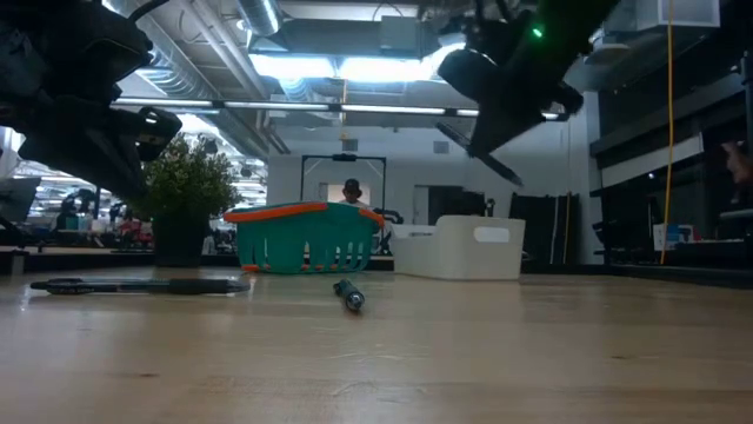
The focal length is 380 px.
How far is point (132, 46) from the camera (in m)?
0.29
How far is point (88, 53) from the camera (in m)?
0.28
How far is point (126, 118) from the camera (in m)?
0.31
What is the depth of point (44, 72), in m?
0.27
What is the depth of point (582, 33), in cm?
31.9
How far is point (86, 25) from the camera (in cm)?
27.0
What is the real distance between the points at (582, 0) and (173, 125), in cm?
37.7
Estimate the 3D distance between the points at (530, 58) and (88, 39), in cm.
34.5
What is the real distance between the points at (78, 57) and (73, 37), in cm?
1.4
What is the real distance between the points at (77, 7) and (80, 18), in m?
0.008
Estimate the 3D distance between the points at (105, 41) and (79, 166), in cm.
9.3
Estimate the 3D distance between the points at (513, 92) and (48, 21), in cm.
42.9
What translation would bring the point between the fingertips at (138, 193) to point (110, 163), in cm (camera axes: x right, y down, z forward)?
-1.5, -2.2, -1.0
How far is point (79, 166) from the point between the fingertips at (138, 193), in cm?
4.3
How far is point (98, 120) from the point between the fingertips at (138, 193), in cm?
6.1
